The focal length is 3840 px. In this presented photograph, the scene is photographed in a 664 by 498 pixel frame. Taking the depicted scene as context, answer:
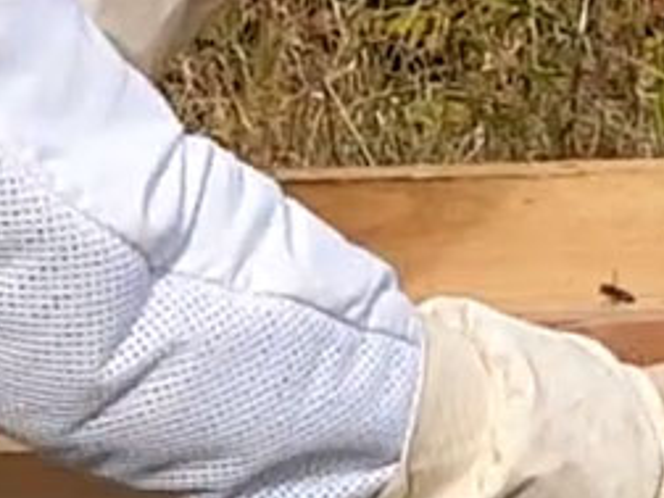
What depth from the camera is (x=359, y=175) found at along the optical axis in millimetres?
2628

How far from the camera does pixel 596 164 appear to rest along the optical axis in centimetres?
254

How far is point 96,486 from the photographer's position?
2.00 m

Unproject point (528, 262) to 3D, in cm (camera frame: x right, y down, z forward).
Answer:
(13, 1, 255)

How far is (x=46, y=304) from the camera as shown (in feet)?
5.33

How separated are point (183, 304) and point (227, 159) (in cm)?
9

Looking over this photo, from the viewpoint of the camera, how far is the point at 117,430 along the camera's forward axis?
1677mm

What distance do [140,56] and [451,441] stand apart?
0.98 m

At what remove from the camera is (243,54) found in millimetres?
5071

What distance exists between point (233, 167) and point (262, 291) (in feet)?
0.21

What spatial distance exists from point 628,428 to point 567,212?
0.71 metres

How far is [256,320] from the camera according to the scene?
1.68 m

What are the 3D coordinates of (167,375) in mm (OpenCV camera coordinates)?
(-72, 55, 1668)

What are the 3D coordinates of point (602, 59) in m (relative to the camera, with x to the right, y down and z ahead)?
(0.35, -0.24, 4.95)

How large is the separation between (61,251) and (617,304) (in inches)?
35.0

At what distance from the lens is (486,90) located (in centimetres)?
488

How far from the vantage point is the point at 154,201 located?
1637mm

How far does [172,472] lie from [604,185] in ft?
2.84
